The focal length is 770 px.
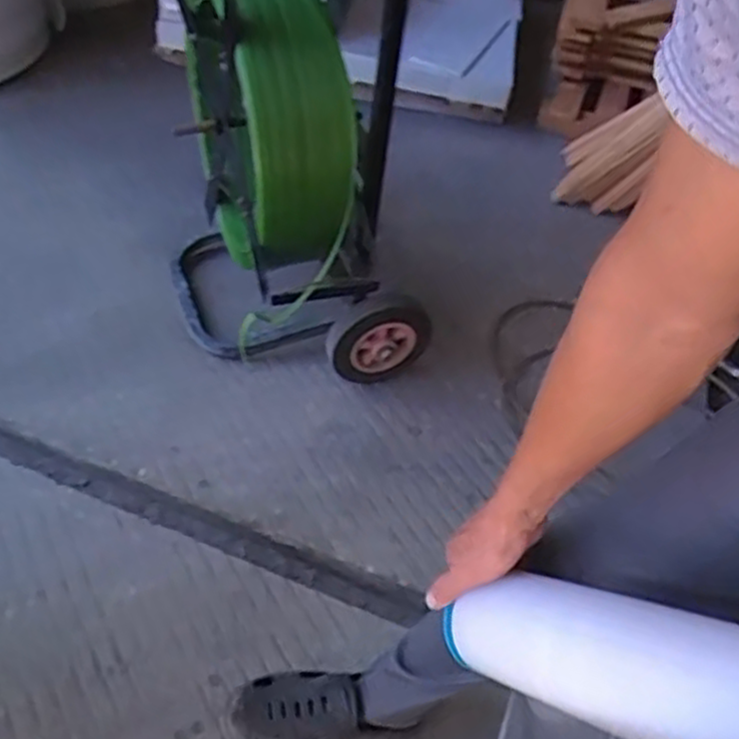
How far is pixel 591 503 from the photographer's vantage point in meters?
0.690

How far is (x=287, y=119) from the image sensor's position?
42.73 inches

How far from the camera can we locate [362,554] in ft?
4.056

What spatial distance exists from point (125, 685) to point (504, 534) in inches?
26.60

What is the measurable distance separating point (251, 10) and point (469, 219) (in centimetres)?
99.6

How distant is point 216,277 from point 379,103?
0.728 m

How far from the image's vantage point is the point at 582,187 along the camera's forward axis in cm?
208.3

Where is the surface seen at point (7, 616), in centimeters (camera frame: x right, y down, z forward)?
(-52.4, 35.7, 110.5)

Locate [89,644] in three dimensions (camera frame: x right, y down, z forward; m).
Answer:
(-0.392, 0.384, 1.074)

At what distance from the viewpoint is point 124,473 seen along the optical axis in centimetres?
131.0

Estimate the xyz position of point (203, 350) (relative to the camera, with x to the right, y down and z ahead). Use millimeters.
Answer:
(-327, -37, 1508)

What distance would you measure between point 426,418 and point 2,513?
0.742 meters

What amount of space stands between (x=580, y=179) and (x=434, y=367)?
0.851 metres

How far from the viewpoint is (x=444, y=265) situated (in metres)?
1.841

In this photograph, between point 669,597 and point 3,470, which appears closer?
point 669,597

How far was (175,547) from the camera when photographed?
1200 millimetres

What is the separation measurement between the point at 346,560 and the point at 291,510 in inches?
4.68

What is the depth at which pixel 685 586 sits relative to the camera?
21.86 inches

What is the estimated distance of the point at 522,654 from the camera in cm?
62.7

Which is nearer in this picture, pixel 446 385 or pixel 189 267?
pixel 446 385

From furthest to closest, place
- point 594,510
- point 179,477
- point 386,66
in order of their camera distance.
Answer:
1. point 179,477
2. point 386,66
3. point 594,510

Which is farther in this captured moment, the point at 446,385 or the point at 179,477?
the point at 446,385

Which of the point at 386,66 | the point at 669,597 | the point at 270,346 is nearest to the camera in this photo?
the point at 669,597
